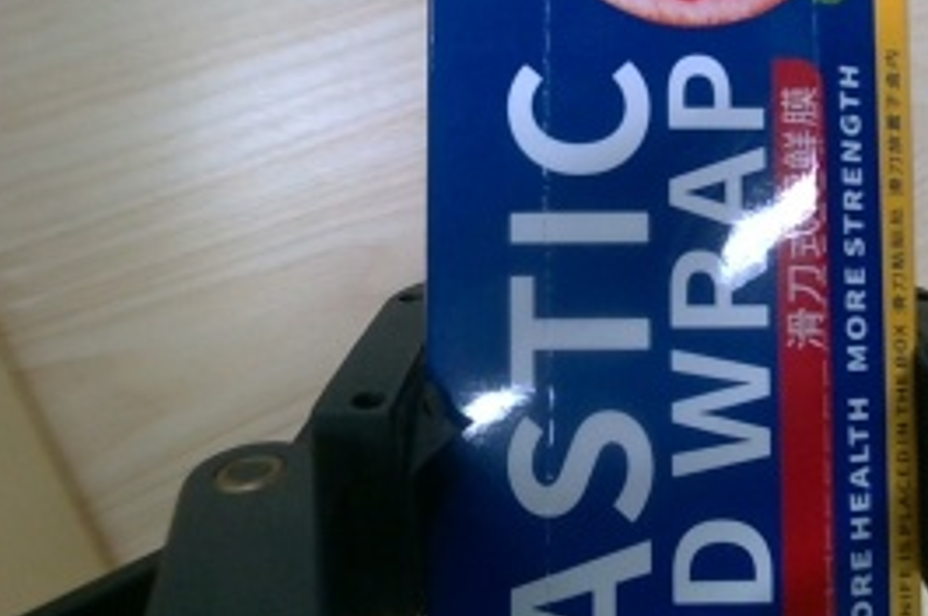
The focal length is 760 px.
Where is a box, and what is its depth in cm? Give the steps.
Location: (670, 292)
Edge pixels: (428, 283), (912, 283)
Apparent span = 912 − 428 = 484 px
Physical span ≈ 5.3 cm
Distance = focal length × physical span / apparent span = 760 × 5.3 / 484 = 8.3 cm
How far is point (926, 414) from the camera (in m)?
0.082
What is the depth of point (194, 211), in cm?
20.3
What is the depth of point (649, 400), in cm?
8.2
